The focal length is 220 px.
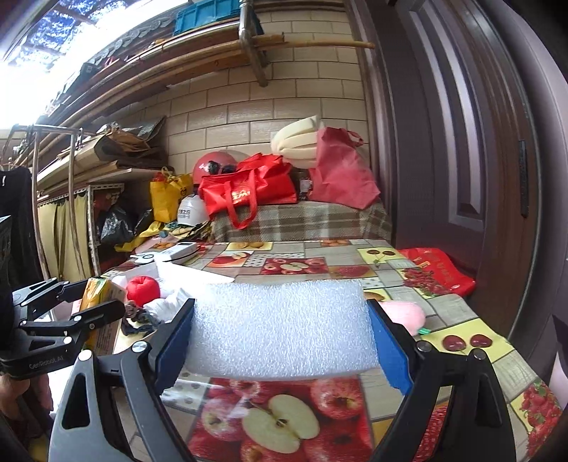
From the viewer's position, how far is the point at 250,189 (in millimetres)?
833

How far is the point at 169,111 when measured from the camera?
44.80 inches

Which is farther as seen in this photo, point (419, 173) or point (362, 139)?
point (362, 139)

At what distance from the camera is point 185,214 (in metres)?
1.014

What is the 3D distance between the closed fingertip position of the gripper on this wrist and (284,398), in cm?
12.9

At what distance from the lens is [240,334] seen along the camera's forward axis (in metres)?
0.095

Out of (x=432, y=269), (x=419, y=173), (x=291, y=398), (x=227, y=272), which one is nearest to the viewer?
(x=291, y=398)

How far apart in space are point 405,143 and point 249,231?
749mm

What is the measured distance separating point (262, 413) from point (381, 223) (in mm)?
788

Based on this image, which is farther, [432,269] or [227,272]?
[432,269]

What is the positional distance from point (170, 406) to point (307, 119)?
978 mm

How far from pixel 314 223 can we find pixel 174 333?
0.801 metres

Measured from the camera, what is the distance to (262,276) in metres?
0.494

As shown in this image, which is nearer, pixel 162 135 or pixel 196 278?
pixel 196 278

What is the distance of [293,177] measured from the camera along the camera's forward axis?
0.996 metres

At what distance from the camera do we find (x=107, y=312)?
0.132 m

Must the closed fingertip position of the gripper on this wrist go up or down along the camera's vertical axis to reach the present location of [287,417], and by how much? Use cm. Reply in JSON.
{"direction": "down", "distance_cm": 12.6}

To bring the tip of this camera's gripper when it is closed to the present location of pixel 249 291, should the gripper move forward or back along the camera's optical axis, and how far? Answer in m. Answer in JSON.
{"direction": "back", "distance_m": 0.021}

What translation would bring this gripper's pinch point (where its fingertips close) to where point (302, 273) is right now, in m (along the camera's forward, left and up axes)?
(0.369, -0.049, -0.038)

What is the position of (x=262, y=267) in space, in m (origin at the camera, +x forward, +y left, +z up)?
(0.550, 0.048, -0.067)

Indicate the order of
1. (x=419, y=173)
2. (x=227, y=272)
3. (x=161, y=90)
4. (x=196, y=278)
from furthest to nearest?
(x=161, y=90) → (x=419, y=173) → (x=227, y=272) → (x=196, y=278)

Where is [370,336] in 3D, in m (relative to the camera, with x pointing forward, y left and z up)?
(0.093, -0.043, -0.046)

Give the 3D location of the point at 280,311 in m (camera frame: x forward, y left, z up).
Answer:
(0.102, 0.001, -0.034)

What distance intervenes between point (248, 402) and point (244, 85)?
1438mm

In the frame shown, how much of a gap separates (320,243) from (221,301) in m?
0.647

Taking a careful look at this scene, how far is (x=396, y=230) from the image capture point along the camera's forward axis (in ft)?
2.641

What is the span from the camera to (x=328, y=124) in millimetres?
1087
